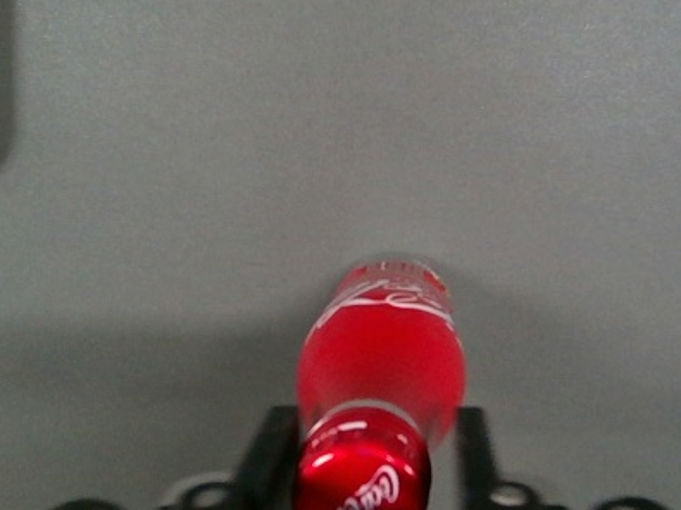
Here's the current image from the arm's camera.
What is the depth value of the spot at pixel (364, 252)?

~0.298 meters

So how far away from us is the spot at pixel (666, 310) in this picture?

~0.288 meters

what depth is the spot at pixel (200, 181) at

~0.303 meters

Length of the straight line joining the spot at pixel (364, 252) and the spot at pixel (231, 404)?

~0.092 meters

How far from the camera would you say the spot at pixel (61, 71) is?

~0.302 meters

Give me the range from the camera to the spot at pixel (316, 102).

~0.293 meters

